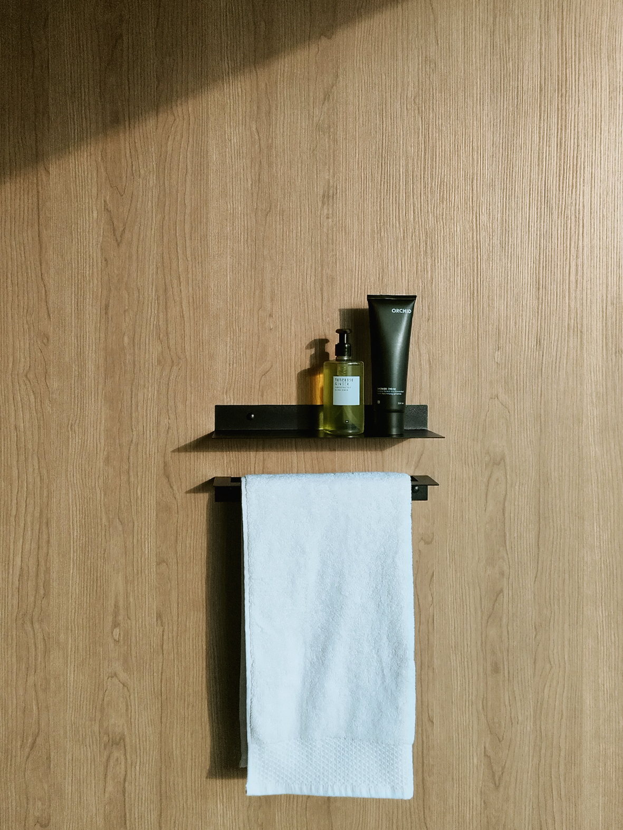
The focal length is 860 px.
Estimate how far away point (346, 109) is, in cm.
122.6
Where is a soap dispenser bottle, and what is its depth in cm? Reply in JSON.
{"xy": [343, 391], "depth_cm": 117.7}
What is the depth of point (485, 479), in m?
1.256
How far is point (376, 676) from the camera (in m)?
1.195
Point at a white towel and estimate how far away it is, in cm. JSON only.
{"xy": [328, 634], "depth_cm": 119.3}
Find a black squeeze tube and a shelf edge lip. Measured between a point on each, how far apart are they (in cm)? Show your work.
Black squeeze tube: at (390, 358), depth ≈ 118.6 cm
Shelf edge lip: at (316, 434), depth ≈ 121.3 cm
Gap across the image ≈ 14.7 cm
Depth gap = 121.3 - 118.6 = 2.7 cm
Straight-line distance = √(gap across the image² + depth gap²) = √(14.7² + 2.7²) = 14.9 cm
